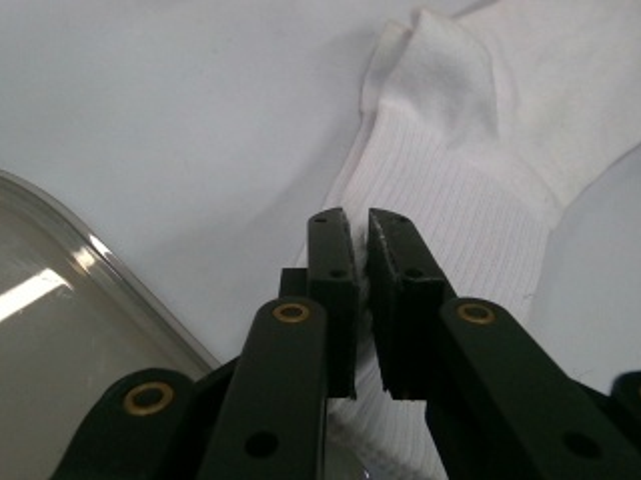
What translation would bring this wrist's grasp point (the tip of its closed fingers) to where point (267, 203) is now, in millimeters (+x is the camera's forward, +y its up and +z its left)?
(16, 13, 23)

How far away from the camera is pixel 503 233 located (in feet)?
0.48

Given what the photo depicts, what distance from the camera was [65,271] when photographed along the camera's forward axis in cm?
10.3

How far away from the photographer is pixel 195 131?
12.7 centimetres

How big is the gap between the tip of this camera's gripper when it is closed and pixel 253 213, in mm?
32

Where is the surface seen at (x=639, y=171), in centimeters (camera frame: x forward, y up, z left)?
(19.1, 3.0, -13.9)

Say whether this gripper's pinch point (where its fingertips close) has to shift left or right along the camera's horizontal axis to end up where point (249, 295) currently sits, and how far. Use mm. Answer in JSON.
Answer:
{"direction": "left", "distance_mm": 27}

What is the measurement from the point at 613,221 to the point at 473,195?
2.88 inches

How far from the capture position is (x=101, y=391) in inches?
3.92

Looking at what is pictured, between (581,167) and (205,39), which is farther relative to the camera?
(581,167)

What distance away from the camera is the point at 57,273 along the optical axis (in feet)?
0.34

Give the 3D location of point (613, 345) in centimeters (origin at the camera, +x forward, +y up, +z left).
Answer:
(15.9, -3.8, -10.6)

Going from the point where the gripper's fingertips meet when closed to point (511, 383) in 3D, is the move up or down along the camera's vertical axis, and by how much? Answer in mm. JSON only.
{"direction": "down", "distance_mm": 17}

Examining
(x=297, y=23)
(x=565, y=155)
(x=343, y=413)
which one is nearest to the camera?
(x=343, y=413)

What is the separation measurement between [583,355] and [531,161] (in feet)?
0.24

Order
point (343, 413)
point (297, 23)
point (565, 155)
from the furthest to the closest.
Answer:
point (565, 155) → point (297, 23) → point (343, 413)

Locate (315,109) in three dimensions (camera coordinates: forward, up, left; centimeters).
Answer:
(14.3, 4.3, 0.2)

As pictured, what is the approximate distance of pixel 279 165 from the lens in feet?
0.44

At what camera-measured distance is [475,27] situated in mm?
178

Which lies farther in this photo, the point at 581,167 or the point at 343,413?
the point at 581,167

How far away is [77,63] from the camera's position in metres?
0.12

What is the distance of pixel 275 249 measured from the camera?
12.5cm

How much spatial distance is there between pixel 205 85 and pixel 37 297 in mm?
75

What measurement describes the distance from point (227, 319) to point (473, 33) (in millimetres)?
150

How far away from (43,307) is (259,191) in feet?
0.20

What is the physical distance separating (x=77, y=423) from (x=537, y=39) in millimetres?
217

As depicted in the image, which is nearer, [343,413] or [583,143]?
[343,413]
